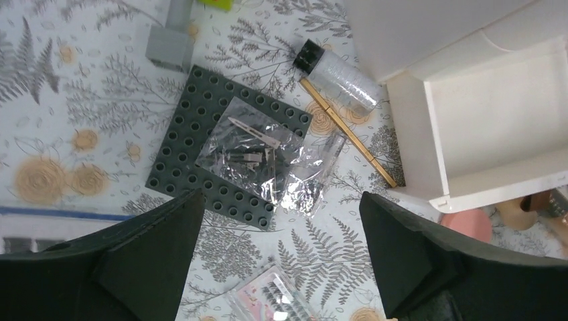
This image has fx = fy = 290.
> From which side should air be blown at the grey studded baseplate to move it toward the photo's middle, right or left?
Left
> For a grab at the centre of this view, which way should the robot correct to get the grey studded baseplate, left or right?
Left
